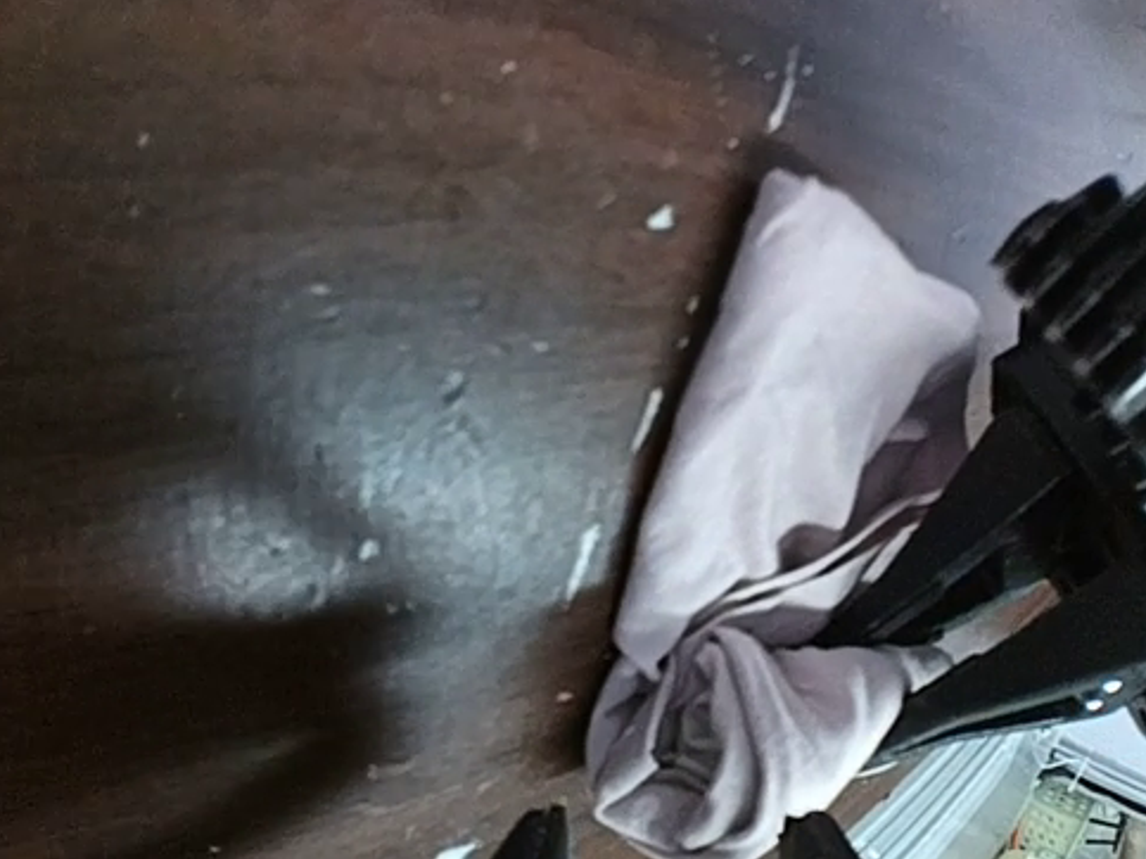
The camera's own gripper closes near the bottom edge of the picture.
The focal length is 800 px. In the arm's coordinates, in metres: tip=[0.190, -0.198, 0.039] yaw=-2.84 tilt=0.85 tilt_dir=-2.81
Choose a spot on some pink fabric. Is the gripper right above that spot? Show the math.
Pink fabric: at (819, 430)
Going straight down, the gripper lands at: (512, 718)
Gap right in the picture ~ 0.065 m
Gap up in the picture ~ 0.029 m
Picture right, in the arm's axes = (cos(yaw), sin(yaw)) = (cos(-2.84), sin(-2.84)) = (-0.955, -0.297)
Picture up, in the arm's axes = (-sin(yaw), cos(yaw)) = (0.297, -0.955)
Move = gap right * picture right + gap up * picture up = 0.065 * (-0.955, -0.297) + 0.029 * (0.297, -0.955) = (-0.053, -0.047) m
Target = tip + move = (0.190, -0.198) + (-0.053, -0.047) = (0.137, -0.245) m
Distance to move = sqrt((-0.053)**2 + (-0.047)**2) = 0.071 m
Lined up (within 0.02 m)? 0.071 >= 0.02, so no
